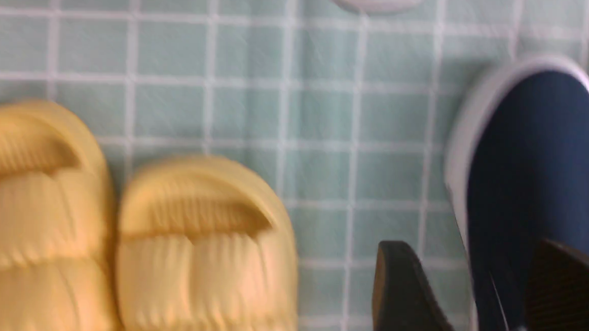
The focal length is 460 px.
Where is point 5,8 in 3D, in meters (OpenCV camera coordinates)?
(-0.172, -0.094, 0.274)

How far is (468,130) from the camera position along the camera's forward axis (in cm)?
26.9

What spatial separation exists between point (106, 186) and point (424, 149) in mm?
196

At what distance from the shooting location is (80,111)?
280mm

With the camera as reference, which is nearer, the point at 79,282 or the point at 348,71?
the point at 79,282

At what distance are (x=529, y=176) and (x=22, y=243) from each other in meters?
0.264

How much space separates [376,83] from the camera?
284 mm

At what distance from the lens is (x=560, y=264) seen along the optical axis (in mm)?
105

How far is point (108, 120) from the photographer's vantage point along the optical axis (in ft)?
0.920

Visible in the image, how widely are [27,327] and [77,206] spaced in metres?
0.063

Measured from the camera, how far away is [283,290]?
255mm

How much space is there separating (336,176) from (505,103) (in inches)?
4.12

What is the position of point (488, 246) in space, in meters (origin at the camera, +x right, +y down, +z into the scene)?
(0.107, 0.045, 0.253)

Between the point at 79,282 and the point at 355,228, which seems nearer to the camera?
the point at 79,282

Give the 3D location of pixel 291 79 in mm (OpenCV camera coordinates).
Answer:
(-2, -53, 283)

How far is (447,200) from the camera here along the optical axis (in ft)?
0.954

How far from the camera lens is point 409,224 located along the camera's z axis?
0.291m

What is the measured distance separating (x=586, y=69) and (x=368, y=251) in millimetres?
179

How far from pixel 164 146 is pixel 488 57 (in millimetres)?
208

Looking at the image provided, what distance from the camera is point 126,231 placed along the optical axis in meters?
0.258

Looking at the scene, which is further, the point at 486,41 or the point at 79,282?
the point at 486,41
